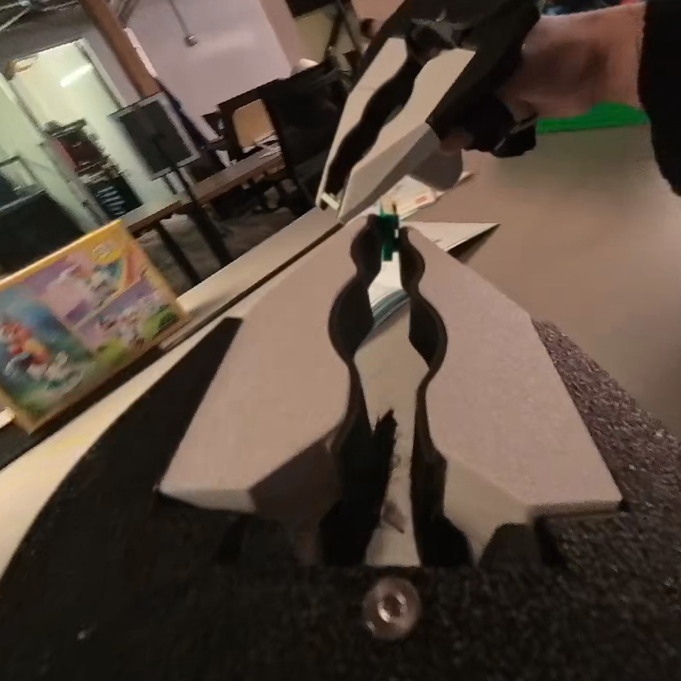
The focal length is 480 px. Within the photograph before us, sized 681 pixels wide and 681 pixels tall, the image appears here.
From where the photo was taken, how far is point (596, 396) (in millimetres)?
77

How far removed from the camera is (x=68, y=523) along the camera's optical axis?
69 mm

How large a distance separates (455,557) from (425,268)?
148mm

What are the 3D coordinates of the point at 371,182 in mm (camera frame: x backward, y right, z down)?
(-224, 17, -80)

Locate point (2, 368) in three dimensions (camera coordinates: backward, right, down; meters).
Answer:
(-0.507, -0.321, 0.019)

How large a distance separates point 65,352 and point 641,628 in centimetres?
57.7

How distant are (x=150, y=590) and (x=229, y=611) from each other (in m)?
0.012

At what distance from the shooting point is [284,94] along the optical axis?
2.057 m

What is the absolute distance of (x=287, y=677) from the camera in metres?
0.050

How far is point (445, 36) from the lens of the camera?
0.222 meters

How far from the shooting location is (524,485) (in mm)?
67

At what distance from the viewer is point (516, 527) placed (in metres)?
0.062

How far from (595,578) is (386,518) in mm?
192

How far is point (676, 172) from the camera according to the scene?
0.786 feet

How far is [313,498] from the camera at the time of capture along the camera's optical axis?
0.074 metres

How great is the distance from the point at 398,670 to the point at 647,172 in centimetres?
47.5

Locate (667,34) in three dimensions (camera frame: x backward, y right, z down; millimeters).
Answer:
(-205, 167, -156)
